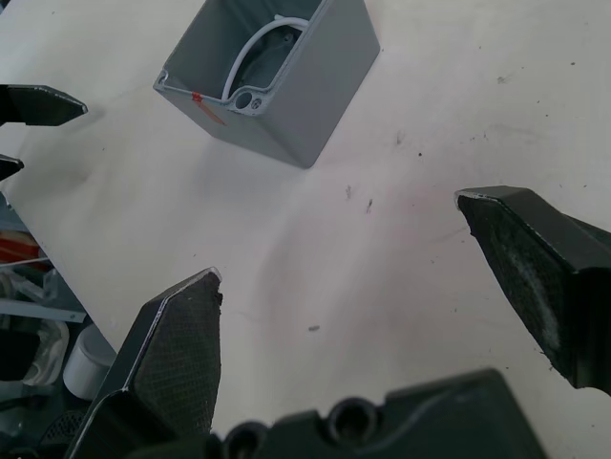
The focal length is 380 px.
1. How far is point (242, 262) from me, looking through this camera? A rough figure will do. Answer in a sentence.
The z-distance from the camera to point (242, 262) is 7 in.
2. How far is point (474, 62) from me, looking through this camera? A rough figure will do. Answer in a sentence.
The z-distance from the camera to point (474, 62) is 6 in.
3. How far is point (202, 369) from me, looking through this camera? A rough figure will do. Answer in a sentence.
The z-distance from the camera to point (202, 369) is 3 in.
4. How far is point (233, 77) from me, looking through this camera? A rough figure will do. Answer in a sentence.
The z-distance from the camera to point (233, 77) is 8 in.
